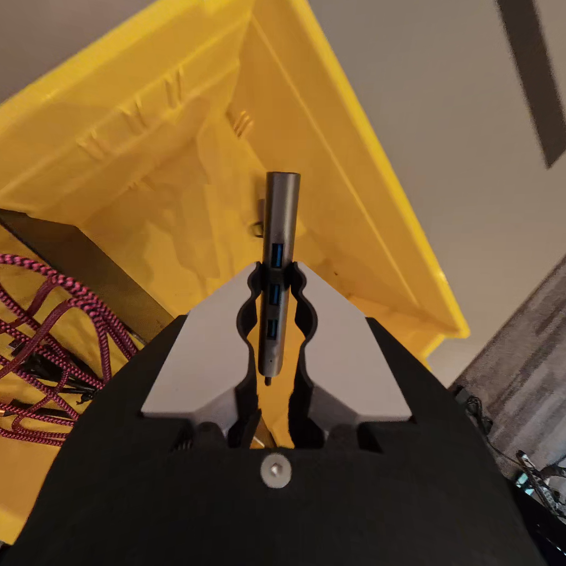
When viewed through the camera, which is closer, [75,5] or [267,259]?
[267,259]

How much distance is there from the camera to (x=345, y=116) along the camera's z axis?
12.3 centimetres

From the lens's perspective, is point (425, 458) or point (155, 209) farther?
point (155, 209)

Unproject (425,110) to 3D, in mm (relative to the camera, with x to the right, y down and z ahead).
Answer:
(131, -159, 250)

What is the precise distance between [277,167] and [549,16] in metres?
0.337

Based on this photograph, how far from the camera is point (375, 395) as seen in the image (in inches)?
2.67

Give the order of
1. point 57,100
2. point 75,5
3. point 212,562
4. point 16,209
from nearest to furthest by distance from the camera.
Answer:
point 212,562, point 57,100, point 16,209, point 75,5

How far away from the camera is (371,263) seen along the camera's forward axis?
0.189 m

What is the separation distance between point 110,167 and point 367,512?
0.178m

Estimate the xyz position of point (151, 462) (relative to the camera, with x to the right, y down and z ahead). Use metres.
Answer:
(-0.026, 0.035, 0.049)

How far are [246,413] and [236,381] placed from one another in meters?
0.013

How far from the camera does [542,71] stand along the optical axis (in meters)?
0.289

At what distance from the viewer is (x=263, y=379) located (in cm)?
22.9

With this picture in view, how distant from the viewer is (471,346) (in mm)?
326

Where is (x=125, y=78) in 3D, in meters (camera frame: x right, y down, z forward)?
(-0.059, -0.077, 0.099)

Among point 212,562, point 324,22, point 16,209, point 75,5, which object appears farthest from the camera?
point 324,22

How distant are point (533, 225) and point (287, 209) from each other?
1.210 ft

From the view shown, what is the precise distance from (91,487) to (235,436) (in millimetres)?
92

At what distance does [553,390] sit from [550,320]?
0.542 meters

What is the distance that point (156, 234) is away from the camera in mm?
188

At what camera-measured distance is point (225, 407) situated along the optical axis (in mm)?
66

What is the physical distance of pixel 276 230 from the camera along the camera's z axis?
117mm

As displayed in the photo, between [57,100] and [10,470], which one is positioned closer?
[57,100]
